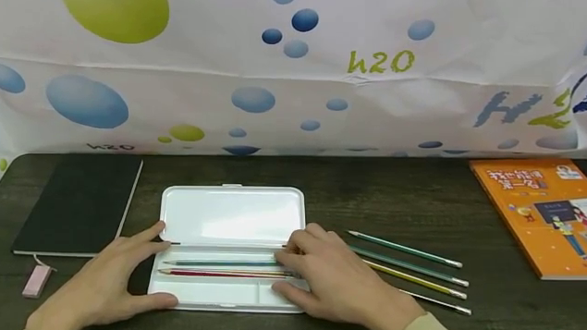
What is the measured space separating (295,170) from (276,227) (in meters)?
0.166

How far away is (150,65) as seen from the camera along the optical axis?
1.703 feet

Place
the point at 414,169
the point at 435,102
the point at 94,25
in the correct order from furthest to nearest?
the point at 414,169
the point at 435,102
the point at 94,25

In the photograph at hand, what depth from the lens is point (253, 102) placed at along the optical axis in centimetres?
58.1

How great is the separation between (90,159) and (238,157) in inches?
10.28

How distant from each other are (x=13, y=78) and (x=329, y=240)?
1.621ft

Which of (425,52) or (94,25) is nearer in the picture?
(94,25)

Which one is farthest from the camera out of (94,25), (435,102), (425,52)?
(435,102)

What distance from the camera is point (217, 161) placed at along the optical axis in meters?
0.791

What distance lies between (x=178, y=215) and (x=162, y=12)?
0.311 m

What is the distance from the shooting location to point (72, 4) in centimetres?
43.5

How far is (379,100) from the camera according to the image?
1.905 feet

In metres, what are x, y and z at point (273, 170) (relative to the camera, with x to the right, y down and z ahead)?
(-0.035, 0.010, 0.761)

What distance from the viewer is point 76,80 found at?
54.8 cm

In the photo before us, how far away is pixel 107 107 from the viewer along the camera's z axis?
1.951 feet

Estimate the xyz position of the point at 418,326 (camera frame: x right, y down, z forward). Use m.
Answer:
(0.120, 0.174, 0.482)

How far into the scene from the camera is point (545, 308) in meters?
0.601

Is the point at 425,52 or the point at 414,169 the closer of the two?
the point at 425,52

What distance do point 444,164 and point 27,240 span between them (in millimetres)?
666

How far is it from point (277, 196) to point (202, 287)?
0.167m

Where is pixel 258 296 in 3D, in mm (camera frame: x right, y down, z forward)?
(-46, 182, 571)

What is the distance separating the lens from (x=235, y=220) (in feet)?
2.009

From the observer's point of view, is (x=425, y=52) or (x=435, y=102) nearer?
(x=425, y=52)
